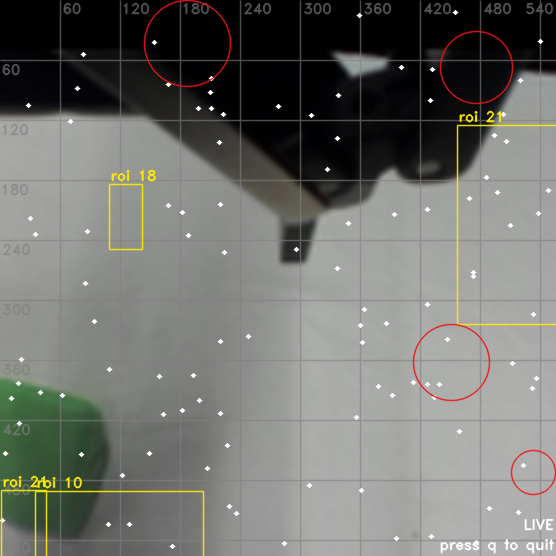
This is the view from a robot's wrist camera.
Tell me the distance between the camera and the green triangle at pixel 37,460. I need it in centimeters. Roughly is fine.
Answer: Around 32 cm
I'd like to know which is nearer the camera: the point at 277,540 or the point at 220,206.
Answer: The point at 277,540
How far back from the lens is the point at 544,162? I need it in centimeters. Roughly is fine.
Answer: Around 53 cm
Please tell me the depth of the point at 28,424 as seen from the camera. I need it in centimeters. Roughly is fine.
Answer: Around 32 cm
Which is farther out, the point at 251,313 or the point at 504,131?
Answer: The point at 504,131
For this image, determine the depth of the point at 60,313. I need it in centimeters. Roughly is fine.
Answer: Around 41 cm
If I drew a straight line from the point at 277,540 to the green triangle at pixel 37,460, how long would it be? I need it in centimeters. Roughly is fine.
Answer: Around 17 cm
